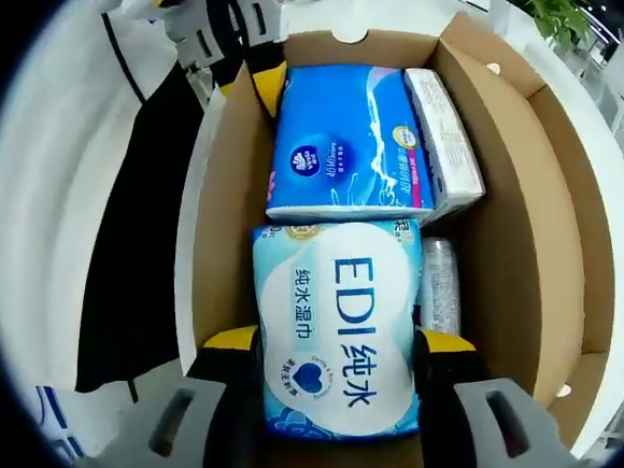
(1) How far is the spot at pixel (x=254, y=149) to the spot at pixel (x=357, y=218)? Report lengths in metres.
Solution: About 0.090 m, straight-line.
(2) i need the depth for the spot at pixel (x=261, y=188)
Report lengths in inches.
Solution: About 6.5 in from the camera.
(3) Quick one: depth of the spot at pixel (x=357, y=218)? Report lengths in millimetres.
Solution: It's roughly 120 mm from the lens.
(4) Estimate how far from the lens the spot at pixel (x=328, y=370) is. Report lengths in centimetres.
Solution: It's 9.0 cm away.
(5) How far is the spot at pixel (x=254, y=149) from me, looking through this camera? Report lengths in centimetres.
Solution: Roughly 15.1 cm from the viewpoint.
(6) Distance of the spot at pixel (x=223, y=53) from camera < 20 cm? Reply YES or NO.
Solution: YES
